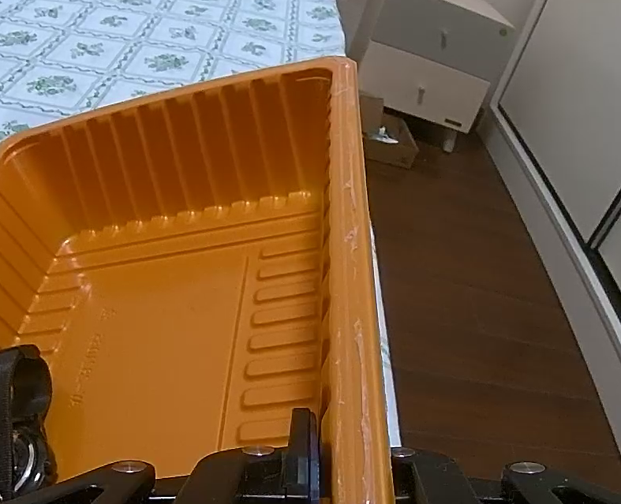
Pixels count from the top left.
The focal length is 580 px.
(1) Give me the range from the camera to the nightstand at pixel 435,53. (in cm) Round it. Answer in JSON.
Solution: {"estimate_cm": 169}
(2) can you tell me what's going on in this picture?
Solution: a gripper is at the edge of a big orange plastic tray resting on a patterned cloth, with a small white drawer unit and a dark wood floor off to the right.
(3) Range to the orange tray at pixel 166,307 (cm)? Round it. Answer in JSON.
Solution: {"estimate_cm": 26}
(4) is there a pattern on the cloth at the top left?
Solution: yes, it has a leafy plant pattern set in a diamond grid.
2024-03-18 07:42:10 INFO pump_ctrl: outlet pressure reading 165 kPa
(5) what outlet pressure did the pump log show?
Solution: the outlet pressure was 165 kPa.
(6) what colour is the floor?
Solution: the floor is dark brown.
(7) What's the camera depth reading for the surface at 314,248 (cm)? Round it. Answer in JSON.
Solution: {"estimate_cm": 27}
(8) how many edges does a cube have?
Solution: twelve edges
